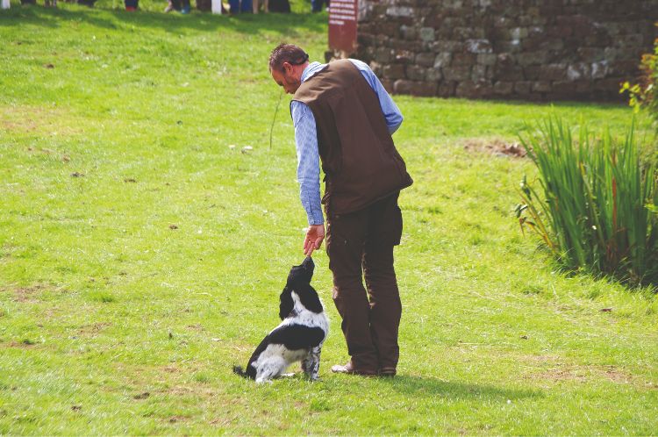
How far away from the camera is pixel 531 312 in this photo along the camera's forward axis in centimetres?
1616

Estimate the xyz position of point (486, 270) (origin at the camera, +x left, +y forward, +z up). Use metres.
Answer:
(-1.58, 18.31, -0.52)

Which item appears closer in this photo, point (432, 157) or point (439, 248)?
point (439, 248)

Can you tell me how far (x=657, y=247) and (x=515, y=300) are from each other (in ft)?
5.25

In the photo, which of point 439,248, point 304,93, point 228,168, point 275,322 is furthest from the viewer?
point 228,168

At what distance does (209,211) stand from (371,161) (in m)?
9.55

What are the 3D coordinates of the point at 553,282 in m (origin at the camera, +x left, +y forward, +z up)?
(-2.19, 17.81, -0.62)

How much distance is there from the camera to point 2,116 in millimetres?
25578

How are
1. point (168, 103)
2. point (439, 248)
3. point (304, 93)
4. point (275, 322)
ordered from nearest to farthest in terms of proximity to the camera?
point (304, 93)
point (275, 322)
point (439, 248)
point (168, 103)

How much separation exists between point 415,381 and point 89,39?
22918 millimetres

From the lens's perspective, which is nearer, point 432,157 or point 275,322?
point 275,322

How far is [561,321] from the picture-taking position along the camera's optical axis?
15711mm

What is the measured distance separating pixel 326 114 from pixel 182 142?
47.3 feet

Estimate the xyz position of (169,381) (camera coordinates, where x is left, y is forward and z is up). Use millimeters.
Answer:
(944, 10820, -965)

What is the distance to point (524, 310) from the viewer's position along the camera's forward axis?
16312 millimetres

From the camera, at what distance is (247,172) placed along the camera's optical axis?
907 inches

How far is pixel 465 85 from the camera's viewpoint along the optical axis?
3278 centimetres

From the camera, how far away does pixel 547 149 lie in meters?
18.4

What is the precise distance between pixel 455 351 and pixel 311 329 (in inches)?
113

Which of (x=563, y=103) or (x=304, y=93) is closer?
(x=304, y=93)

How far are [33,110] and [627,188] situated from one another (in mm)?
11710

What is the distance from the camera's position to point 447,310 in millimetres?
15734

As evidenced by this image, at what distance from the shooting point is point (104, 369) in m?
11.1
